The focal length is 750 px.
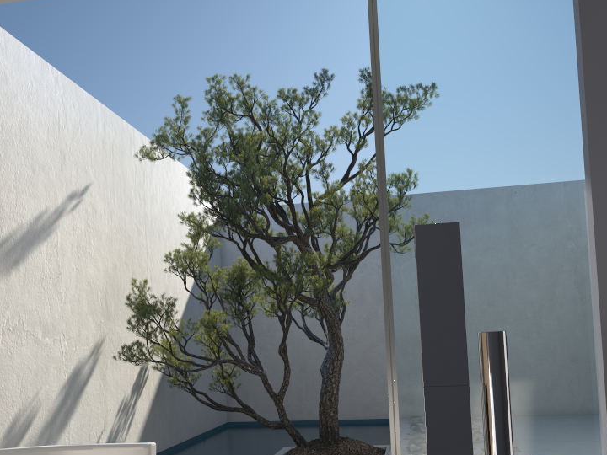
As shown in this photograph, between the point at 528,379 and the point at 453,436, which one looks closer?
the point at 453,436

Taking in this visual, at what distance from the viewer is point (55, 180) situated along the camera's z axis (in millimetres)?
5194

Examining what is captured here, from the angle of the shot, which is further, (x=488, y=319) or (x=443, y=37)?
(x=443, y=37)

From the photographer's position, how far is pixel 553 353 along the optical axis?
3322mm

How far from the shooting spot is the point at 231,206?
5713 millimetres

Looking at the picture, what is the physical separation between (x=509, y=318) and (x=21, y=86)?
3.39m

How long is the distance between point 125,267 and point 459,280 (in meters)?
5.71

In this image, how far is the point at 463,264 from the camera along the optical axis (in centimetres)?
344

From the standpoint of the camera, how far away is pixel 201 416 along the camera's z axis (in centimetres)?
819

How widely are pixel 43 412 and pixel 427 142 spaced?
2999 mm

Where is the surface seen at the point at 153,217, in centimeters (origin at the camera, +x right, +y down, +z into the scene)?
(-145, -9, 719)

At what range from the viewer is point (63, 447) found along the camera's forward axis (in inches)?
72.7

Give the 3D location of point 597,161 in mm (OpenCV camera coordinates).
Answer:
(1245, -274, 3308)

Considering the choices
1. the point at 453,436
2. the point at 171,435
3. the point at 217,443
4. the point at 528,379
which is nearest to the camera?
the point at 453,436

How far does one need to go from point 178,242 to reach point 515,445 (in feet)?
17.1

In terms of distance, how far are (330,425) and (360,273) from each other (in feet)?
11.1

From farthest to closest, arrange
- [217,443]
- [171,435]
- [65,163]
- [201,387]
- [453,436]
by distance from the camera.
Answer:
[201,387], [217,443], [171,435], [65,163], [453,436]

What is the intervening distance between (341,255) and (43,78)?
115 inches

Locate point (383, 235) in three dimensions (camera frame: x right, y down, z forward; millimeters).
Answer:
(367, 40, 3497)

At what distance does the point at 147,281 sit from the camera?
5968mm

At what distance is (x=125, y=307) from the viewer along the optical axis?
246 inches

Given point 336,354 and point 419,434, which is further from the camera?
point 336,354

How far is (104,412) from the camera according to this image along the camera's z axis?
18.5ft
